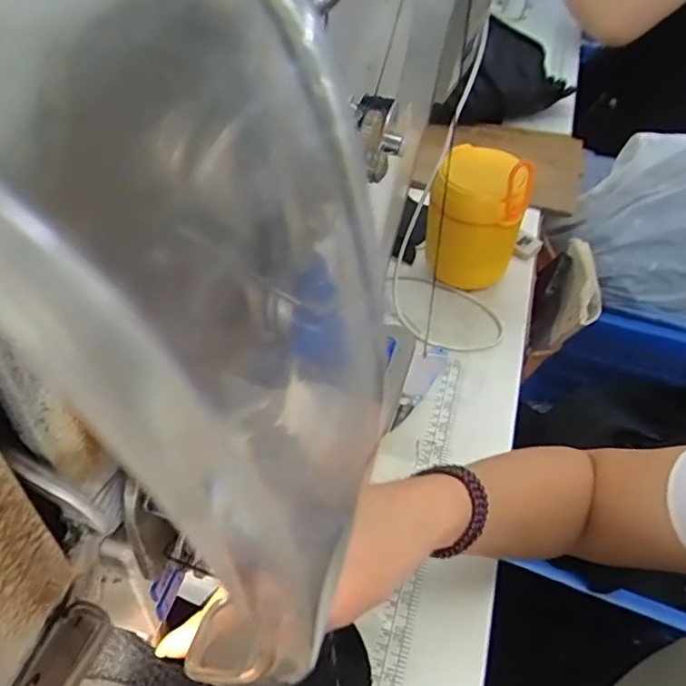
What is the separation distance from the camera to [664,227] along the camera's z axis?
80.5 cm

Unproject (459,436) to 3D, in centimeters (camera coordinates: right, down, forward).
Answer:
(10.3, 8.3, 51.5)

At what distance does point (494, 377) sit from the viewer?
22.16 inches

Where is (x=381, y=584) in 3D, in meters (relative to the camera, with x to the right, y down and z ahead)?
(0.017, 0.104, 0.252)

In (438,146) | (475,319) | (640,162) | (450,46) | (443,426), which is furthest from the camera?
(438,146)

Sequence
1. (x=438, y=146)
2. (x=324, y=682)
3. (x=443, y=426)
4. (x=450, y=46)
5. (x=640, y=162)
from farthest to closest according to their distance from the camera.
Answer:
(x=438, y=146)
(x=640, y=162)
(x=443, y=426)
(x=450, y=46)
(x=324, y=682)

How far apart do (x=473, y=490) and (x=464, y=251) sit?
0.344 metres

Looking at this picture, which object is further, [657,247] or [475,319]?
[657,247]

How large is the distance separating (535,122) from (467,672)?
0.733m

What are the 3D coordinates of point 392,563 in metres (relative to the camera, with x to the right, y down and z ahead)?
(0.022, 0.097, 0.258)

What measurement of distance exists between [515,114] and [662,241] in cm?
27.6

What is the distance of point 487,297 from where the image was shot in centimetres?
62.2

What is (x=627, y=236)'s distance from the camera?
801 mm

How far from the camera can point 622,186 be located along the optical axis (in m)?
0.761

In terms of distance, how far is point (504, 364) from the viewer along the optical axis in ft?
1.877

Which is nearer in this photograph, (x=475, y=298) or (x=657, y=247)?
(x=475, y=298)

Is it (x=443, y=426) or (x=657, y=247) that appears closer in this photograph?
(x=443, y=426)

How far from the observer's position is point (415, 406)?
52.9 cm

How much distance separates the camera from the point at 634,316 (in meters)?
0.865

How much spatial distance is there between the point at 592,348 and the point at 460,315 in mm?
381

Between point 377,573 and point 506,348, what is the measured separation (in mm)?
376

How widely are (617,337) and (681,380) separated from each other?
12.7 centimetres

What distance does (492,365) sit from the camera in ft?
1.868
